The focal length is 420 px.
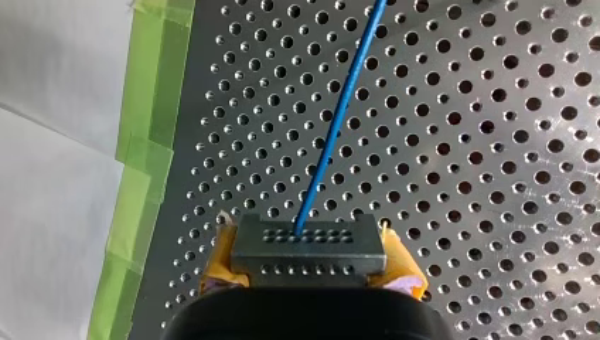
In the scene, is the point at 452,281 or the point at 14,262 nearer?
the point at 452,281

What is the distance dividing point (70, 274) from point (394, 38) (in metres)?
0.35

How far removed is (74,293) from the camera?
1.320 feet

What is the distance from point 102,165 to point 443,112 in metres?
0.28

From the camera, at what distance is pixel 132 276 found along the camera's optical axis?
1.221 feet

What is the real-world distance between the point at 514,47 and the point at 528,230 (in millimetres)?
112

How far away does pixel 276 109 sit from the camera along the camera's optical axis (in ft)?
1.00

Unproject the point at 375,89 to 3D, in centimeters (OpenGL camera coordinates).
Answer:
(4.9, 6.1, -28.1)

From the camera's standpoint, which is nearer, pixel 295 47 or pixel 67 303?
pixel 295 47

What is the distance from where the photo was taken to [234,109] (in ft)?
1.03

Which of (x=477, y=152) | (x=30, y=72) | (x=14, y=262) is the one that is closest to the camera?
(x=477, y=152)

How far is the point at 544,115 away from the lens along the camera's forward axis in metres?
0.26

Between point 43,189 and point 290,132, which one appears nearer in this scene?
point 290,132

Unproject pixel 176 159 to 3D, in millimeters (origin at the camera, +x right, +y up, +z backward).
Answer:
(-99, 18, -337)

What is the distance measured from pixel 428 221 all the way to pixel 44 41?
0.34m

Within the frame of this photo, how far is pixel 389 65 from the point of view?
276 mm

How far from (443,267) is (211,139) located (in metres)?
0.19

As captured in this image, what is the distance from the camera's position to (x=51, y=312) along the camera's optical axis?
0.42m

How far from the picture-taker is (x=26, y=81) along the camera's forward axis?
14.62 inches

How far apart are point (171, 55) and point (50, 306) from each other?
28.0 cm

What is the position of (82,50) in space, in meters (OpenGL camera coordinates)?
(-0.177, 0.106, -0.345)

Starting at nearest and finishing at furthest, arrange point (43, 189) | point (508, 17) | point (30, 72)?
1. point (508, 17)
2. point (30, 72)
3. point (43, 189)

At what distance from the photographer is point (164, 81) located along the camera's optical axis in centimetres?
32.7
